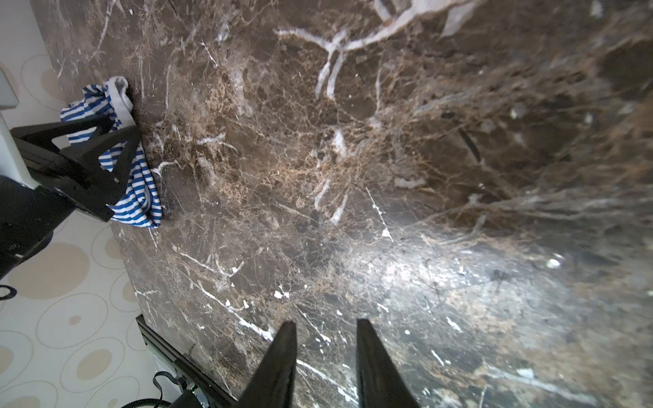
How much distance separates the camera from the surface at 196,108? Report lengths in centimetres.
=> 21.0
Give the depth of the surface at 253,207 relative to the camera. Report lengths in centimetres.
=> 20.2
Please report the distance between the lens and the surface at 588,139. Report lengths in centimetres.
=> 8.4
Calculate the distance from the surface at 196,108 to the surface at 409,74. Report lengths in centimetres.
=> 18.9
I want to know how far the surface at 409,74 is from the camera. Report lengths in centimetres.
=> 11.0
how far away is the surface at 588,139 from the surface at 253,207
Report lengths in centimetres.
=> 20.0
